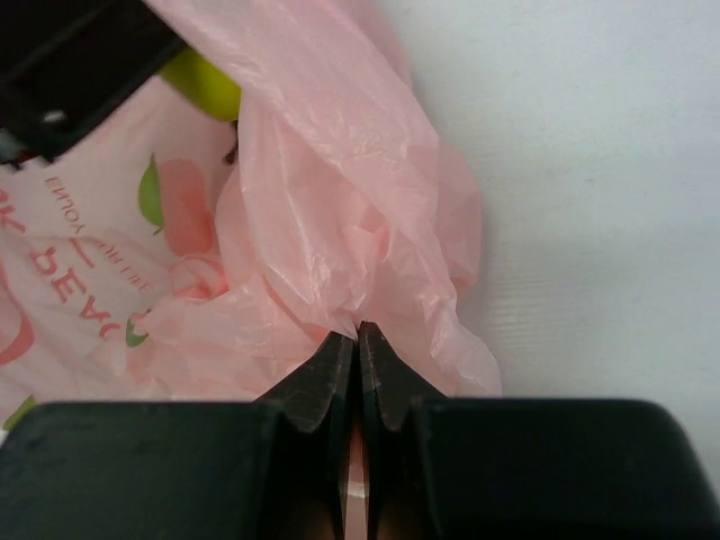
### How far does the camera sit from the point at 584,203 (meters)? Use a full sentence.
The point at 584,203 sits 0.227 meters from the camera.

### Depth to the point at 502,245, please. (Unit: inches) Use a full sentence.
Seen from the camera, the point at 502,245 lies at a depth of 9.3 inches.

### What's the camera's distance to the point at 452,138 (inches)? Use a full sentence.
Measured from the camera, the point at 452,138 is 10.1 inches away.

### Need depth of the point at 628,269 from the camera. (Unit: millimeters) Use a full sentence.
The point at 628,269 is at a depth of 214 millimeters.

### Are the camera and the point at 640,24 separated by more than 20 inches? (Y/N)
N

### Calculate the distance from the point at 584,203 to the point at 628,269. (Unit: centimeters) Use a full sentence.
The straight-line distance between the point at 584,203 and the point at 628,269 is 3.9 centimeters.

